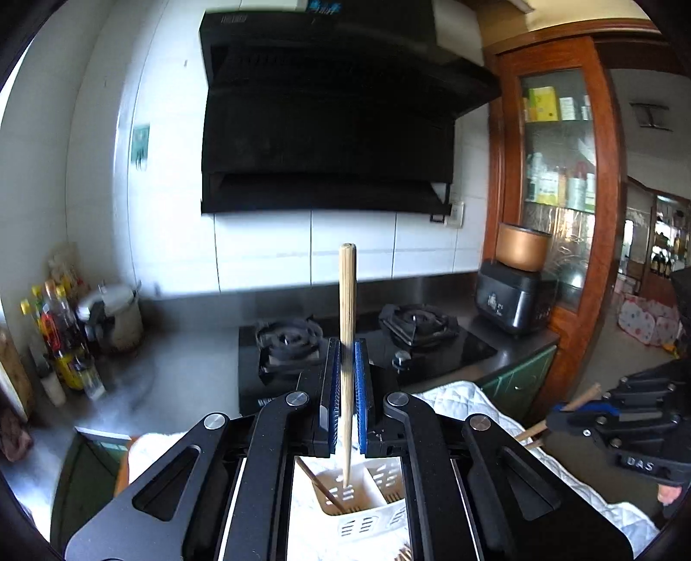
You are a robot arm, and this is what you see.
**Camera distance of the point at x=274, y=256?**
88.0cm

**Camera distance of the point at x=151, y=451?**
30.5cm

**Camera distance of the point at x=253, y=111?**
62.7cm

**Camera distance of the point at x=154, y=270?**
73.7cm

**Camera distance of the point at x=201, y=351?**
68.2cm

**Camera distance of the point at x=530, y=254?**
75.5cm

